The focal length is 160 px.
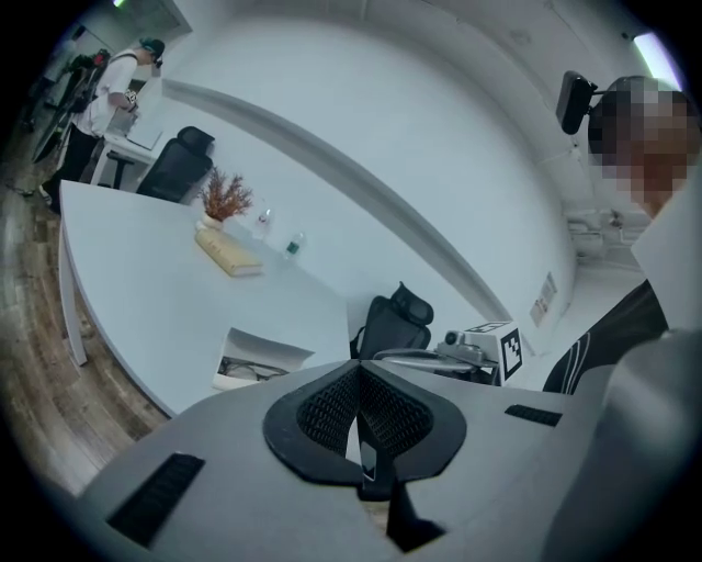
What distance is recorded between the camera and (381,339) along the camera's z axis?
86.4 cm

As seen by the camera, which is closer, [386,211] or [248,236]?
[248,236]

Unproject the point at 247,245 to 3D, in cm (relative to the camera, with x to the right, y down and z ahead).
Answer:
(-54.2, -17.7, 75.2)

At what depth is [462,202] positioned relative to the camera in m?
0.941

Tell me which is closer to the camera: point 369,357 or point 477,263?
point 369,357

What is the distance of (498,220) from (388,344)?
1.221m

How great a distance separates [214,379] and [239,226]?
1059 mm

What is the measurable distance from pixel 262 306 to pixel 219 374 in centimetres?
26.9

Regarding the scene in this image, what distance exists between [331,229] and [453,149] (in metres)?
1.029

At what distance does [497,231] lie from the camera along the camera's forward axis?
0.998 metres

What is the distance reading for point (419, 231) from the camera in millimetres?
1089

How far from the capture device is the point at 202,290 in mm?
302

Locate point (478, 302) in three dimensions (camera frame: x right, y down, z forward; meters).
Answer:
(1.086, 0.194, 1.242)

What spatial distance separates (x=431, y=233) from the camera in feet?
3.412

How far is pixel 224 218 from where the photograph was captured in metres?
0.525

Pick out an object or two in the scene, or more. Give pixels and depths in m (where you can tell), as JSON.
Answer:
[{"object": "glasses", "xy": [253, 371]}, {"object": "tan book", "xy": [229, 254], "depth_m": 0.447}]

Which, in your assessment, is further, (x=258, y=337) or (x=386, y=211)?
(x=386, y=211)

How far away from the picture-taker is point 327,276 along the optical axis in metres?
1.083
